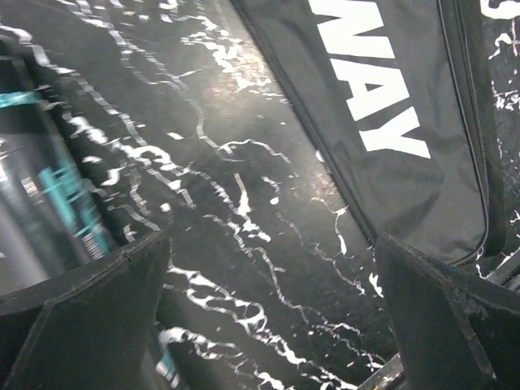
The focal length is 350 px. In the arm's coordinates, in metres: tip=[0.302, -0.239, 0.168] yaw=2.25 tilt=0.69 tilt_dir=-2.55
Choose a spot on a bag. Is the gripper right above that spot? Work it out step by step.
Bag: pixel (377, 61)
Going straight down, the gripper lands at: (260, 185)
Error right in the image ≈ 0.089 m
Error up in the image ≈ 0.098 m
Image right, in the arm's axes = (cos(yaw), sin(yaw)) = (cos(2.25), sin(2.25)) = (-0.628, 0.778)
Image up, in the arm's axes = (-sin(yaw), cos(yaw)) = (-0.778, -0.628)
Move = error right × image right + error up × image up = 0.089 × (-0.628, 0.778) + 0.098 × (-0.778, -0.628) = (-0.132, 0.008) m
New position = tip + move = (0.302, -0.239) + (-0.132, 0.008) = (0.170, -0.231) m
Length of the move = √((-0.132)² + 0.008²) = 0.132 m
Lined up (within 0.02 m)? 0.132 ≥ 0.02, so no
